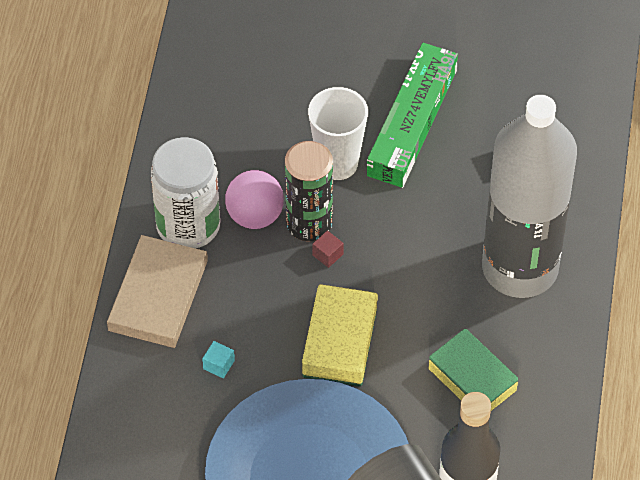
Query: What is the depth value of pixel (338, 109) in m? No need to be exact. Tell me briefly.
Result: The image puts pixel (338, 109) at a depth of 2.8 m.
Query: Can you measure pixel (338, 109) to the sponge at (339, 335) in m? No need to be exact. Use a full sentence.
Result: distance from pixel (338, 109) to the sponge at (339, 335) is roughly 0.3 m
Query: Depth estimate for the box at (157, 291), please. Measure in m. No need to be exact. Use a full sentence.
Result: The estimated depth of the box at (157, 291) from the camera is 2.8 m.
Query: What is the distance between the camera and the can at (308, 190) in m? No need to be exact. Use a full sentence.
Result: From where the picture was taken, the can at (308, 190) is about 2.7 m away.
Query: What is the depth value of the block at (327, 249) in m? No need to be exact. Use a full sentence.
Result: Seen from the camera, the block at (327, 249) lies at a depth of 2.8 m.
Query: Camera-to-sponge at (339, 335) range in m? No need to be exact. Use a full sentence.
Result: From where the picture was taken, the sponge at (339, 335) is about 2.7 m away.
Query: How far away does pixel (282, 441) sit from the point where this was shot in m? No need to be exact. Tell me briefly.
Result: In camera coordinates, pixel (282, 441) has a depth of 2.7 m.
